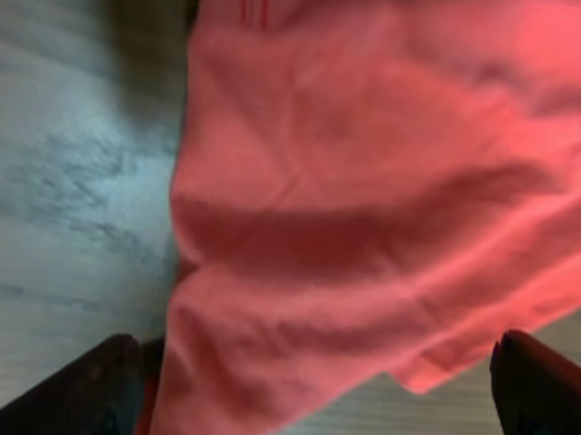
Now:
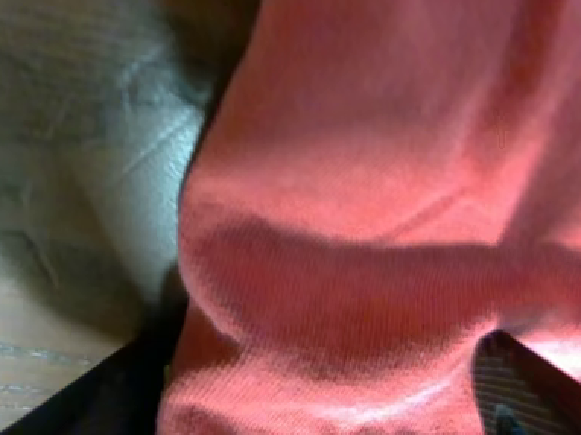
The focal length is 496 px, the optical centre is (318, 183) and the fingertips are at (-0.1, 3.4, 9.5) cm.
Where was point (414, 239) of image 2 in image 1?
[285, 206]
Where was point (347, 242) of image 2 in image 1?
[248, 213]
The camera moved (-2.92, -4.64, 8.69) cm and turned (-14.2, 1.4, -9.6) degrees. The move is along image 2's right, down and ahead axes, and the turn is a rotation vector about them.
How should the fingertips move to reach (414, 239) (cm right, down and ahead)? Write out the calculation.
In image 1: (285, 206)
Lens distortion: small
Corrected for the turn = (285, 206) rotated by (14.2, -1.4, 9.6) degrees = (279, 75)
Shift in y = 75 − 239 = -164 px
Pixels from centre = 75 − 183 = -108 px
Depth = (focal length × move down − pixels from centre × move ahead) / shift = (496 × (-4.64) − (-108) × 8.69) / (-164) = (-2301.44 − (-938.52)) / (-164) = -1362.92 / (-164) = 8.3 cm
Right of the camera = (x − centre x) × depth / focal length = (414 − 318) × 8.3 / 496 = 1.6 cm
Down from the camera = (y − centre y) × depth / focal length = (239 − 183) × 8.3 / 496 = 0.9 cm
From the fingertips = (right, down, depth) − fingertips = (1.6, 0.9, 8.3) − (-0.1, 3.4, 9.5) = (1.7, -2.5, -1.2) cm
Between the fingers? no
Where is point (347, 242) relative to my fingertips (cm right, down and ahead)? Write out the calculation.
In image 1: (248, 213)
Lens distortion: small
Corrected for the turn = (248, 213) rotated by (14.2, -1.4, 9.6) degrees = (240, 76)
Shift in y = 76 − 242 = -166 px
Pixels from centre = 76 − 183 = -107 px
Depth = (focal length × move down − pixels from centre × move ahead) / shift = (496 × (-4.64) − (-107) × 8.69) / (-166) = (-2301.44 − (-929.83)) / (-166) = -1371.61 / (-166) = 8.3 cm
Right of the camera = (x − centre x) × depth / focal length = (347 − 318) × 8.3 / 496 = 0.5 cm
Down from the camera = (y − centre y) × depth / focal length = (242 − 183) × 8.3 / 496 = 1.0 cm
From the fingertips = (right, down, depth) − fingertips = (0.5, 1.0, 8.3) − (-0.1, 3.4, 9.5) = (0.6, -2.4, -1.2) cm
Between the fingers? no
